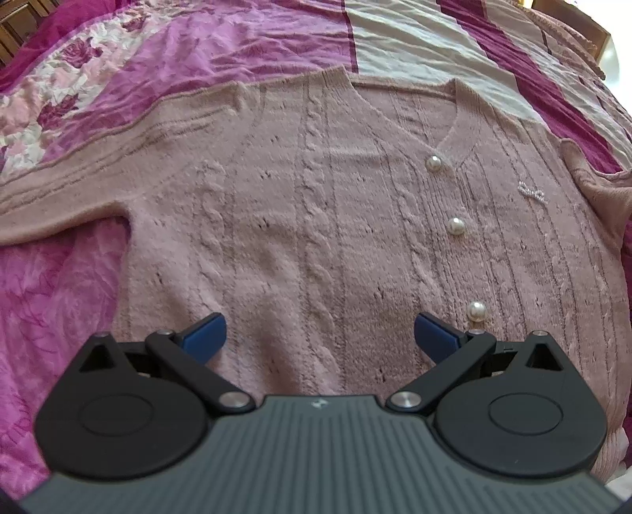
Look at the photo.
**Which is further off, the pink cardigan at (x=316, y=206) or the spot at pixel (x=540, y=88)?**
spot at pixel (x=540, y=88)

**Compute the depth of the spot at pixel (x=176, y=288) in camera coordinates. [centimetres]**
16.3

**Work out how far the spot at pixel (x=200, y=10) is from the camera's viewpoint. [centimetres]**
51.4

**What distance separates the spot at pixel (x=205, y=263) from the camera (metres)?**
0.178

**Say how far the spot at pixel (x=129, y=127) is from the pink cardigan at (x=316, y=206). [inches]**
9.3

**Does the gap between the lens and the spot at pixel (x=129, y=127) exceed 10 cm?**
yes

